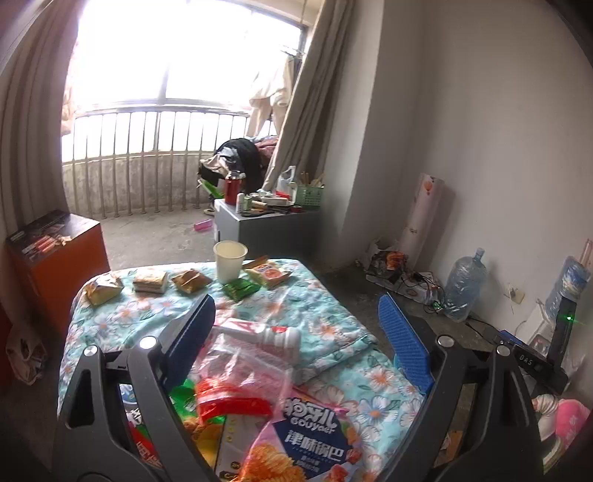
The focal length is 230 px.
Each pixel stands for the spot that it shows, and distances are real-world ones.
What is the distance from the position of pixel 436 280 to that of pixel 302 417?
1.613 meters

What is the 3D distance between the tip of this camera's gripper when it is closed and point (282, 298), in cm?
36.6

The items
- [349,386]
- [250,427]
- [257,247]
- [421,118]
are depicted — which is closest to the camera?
[250,427]

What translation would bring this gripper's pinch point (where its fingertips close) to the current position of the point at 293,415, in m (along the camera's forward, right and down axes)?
(0.094, -0.006, 0.195)

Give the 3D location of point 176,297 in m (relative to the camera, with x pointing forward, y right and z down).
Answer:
(0.413, -0.252, 0.128)

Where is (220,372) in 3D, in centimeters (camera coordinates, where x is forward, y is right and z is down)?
(24.4, -10.1, 17.6)

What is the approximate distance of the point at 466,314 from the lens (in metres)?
1.198

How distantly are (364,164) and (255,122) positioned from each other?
135.0cm

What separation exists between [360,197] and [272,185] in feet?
1.941

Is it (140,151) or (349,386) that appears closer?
(349,386)

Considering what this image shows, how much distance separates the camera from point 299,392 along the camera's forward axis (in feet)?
0.872

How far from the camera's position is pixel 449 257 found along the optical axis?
144.2 cm

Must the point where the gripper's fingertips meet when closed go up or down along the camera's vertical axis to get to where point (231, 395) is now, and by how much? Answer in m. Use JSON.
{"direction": "down", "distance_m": 0.158}

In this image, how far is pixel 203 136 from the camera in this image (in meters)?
2.007

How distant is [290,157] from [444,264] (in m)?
1.393

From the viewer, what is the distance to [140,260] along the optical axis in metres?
1.276

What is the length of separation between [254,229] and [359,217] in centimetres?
76.1

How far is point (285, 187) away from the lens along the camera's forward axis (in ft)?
4.670

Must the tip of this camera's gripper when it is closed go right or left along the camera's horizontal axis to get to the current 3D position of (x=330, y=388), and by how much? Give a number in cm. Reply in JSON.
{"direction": "right", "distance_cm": 5.3}

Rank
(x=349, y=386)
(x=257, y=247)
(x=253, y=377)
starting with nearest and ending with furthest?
(x=253, y=377), (x=349, y=386), (x=257, y=247)

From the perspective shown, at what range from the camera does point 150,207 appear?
197.6cm

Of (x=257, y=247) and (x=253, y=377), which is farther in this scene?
(x=257, y=247)

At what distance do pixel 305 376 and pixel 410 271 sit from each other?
144.4cm

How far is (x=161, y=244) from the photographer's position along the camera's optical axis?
1504mm

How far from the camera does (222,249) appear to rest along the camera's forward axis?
1.649 feet

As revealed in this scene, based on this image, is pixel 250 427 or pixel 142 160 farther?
pixel 142 160

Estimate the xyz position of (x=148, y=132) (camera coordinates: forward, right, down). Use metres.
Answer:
(1.651, -1.411, -0.973)
